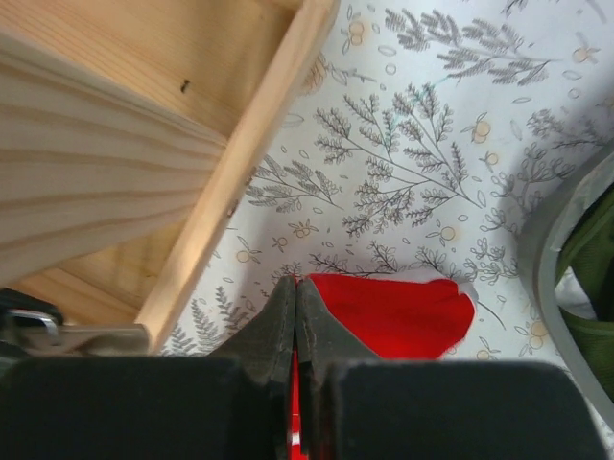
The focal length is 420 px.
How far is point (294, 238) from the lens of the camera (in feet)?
0.895

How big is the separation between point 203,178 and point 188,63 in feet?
0.301

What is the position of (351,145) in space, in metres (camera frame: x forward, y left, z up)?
(0.265, -0.028, 0.054)

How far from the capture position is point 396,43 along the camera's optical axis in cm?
25.8

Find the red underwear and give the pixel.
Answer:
(397, 314)

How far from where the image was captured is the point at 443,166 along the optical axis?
10.57 inches

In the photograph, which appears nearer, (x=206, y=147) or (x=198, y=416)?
(x=198, y=416)

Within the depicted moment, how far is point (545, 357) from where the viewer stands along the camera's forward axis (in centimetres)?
28.8

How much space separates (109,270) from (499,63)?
0.920ft

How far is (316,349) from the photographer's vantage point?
80 millimetres

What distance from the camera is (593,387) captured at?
0.223 m

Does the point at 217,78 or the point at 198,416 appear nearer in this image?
the point at 198,416

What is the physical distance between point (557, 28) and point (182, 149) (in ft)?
0.807

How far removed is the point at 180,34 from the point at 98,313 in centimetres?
17.5

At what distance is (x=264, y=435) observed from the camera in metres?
0.055

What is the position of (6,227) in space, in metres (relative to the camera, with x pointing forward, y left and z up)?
(0.072, 0.053, 0.000)

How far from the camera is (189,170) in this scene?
17.1 centimetres

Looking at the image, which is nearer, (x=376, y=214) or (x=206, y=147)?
(x=206, y=147)
